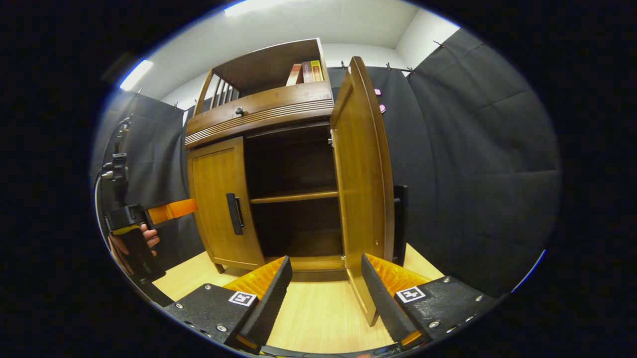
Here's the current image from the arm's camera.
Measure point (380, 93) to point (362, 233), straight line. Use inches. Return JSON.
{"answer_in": 44.1}
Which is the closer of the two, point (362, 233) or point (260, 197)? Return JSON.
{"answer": "point (362, 233)"}
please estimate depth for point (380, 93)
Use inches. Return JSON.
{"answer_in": 35.8}
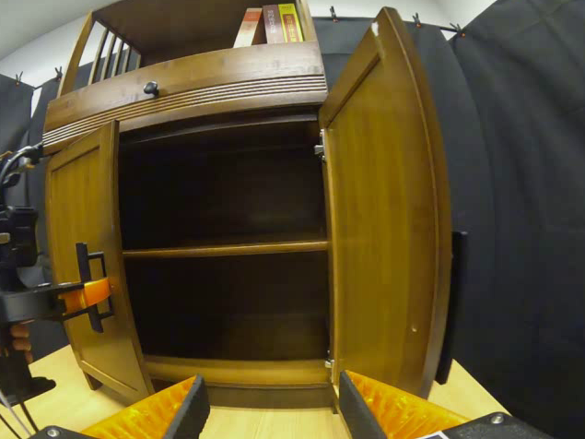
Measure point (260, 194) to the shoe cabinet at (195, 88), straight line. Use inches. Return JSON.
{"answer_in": 17.0}
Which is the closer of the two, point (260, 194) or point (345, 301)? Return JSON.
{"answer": "point (345, 301)"}
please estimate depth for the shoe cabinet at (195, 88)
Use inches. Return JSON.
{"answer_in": 17.3}
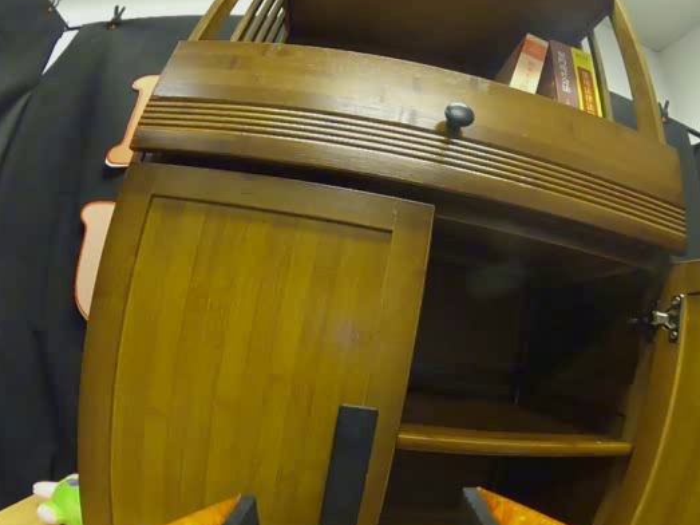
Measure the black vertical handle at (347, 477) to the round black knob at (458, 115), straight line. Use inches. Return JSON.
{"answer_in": 13.8}
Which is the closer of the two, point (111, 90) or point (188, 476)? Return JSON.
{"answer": "point (188, 476)"}
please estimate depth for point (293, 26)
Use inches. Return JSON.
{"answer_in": 33.0}
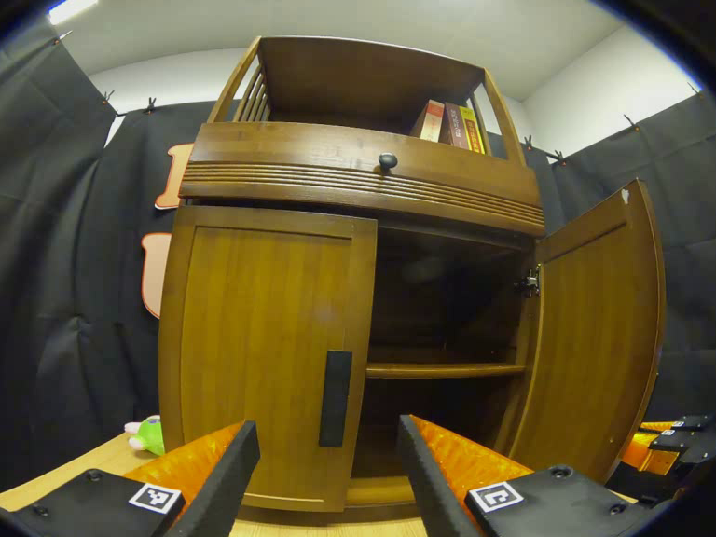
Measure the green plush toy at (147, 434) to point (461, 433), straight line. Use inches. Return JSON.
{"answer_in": 28.3}
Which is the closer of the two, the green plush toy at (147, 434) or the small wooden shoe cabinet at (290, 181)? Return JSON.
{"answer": "small wooden shoe cabinet"}
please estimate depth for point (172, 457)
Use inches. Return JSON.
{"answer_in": 3.1}
